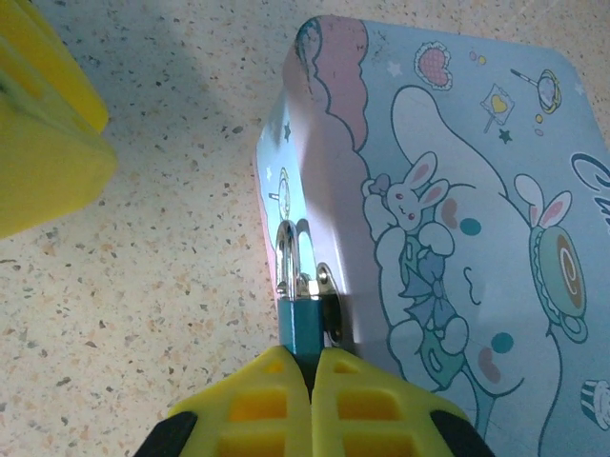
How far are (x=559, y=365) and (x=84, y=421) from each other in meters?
0.16

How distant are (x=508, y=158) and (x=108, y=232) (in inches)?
5.99

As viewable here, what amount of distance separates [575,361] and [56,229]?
185 millimetres

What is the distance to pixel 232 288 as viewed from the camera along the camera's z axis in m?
0.16

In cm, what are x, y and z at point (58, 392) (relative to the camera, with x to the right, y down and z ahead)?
(-8.7, 5.6, 12.9)

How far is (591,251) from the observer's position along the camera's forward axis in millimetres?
129

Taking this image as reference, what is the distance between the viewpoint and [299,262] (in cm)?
11.3

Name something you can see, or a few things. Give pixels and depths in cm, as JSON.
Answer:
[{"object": "padlock", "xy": [302, 327], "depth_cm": 8.8}]

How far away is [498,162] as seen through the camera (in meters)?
0.12

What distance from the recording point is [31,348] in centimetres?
13.0

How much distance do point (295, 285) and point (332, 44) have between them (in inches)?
2.91

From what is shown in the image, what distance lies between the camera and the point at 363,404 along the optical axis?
0.234ft

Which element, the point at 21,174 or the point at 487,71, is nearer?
the point at 21,174

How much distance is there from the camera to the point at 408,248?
0.10m

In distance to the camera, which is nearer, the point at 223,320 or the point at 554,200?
the point at 554,200

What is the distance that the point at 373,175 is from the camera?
0.347ft

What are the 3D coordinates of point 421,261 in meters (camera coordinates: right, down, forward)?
(0.032, 0.008, 0.104)
